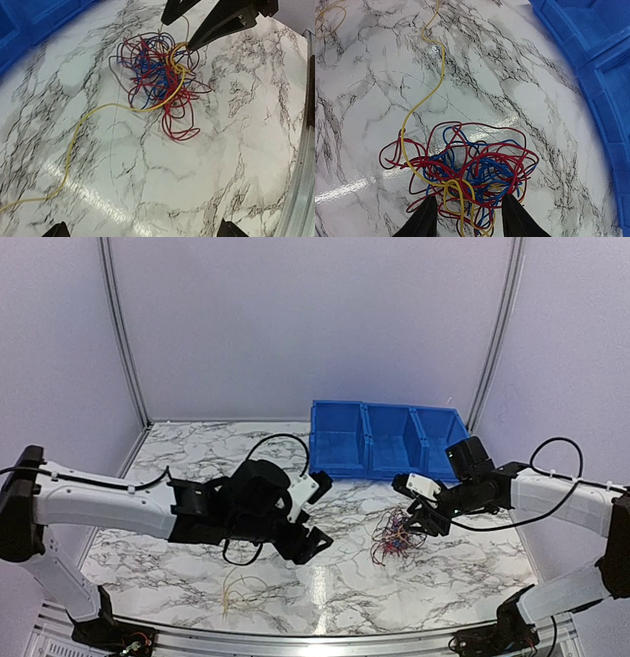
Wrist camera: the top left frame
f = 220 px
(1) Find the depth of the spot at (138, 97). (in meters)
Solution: Roughly 0.286 m
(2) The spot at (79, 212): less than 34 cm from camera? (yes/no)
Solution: Yes
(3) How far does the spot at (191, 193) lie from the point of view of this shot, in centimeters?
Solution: Roughly 23.5 cm
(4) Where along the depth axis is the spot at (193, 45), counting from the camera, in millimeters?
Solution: Roughly 210 mm
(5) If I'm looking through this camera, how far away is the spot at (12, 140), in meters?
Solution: Roughly 0.234 m
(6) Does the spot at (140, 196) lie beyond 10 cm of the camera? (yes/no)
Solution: Yes
